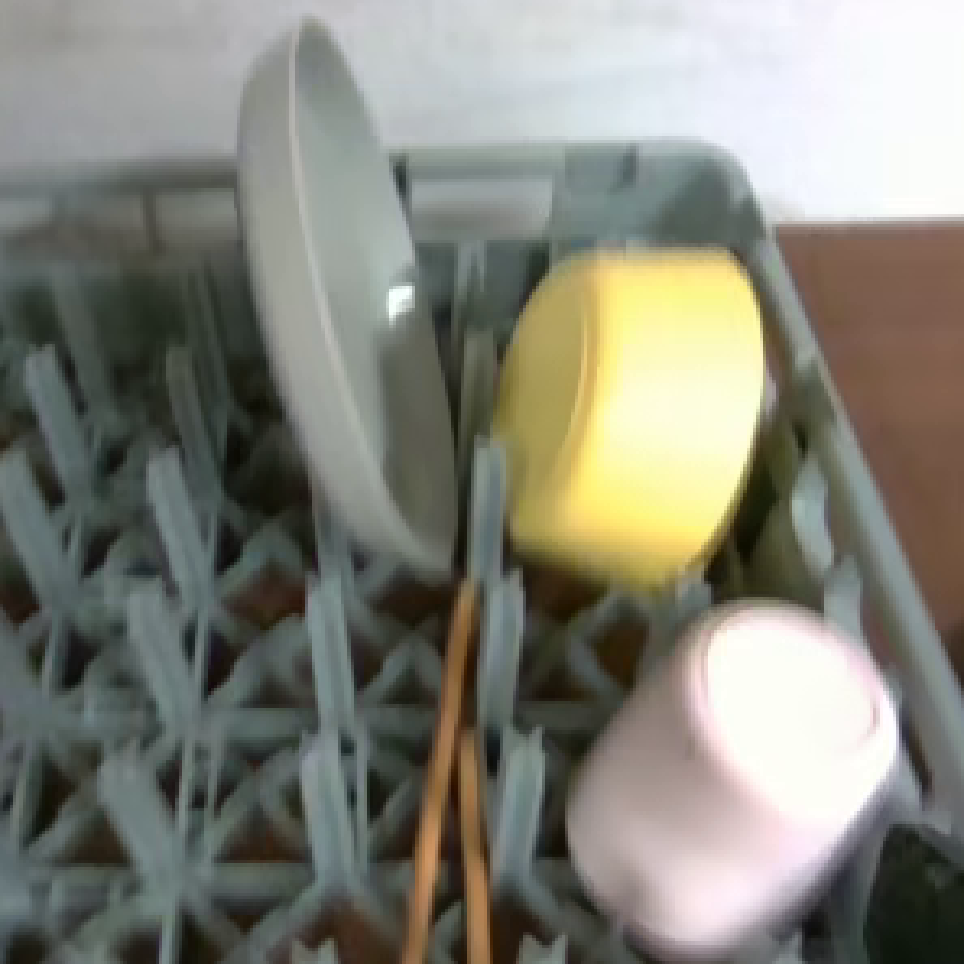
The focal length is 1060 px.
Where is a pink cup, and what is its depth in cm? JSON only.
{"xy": [741, 757], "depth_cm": 25.4}
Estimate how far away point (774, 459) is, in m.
0.37
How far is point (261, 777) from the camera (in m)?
0.36
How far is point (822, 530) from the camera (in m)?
0.33
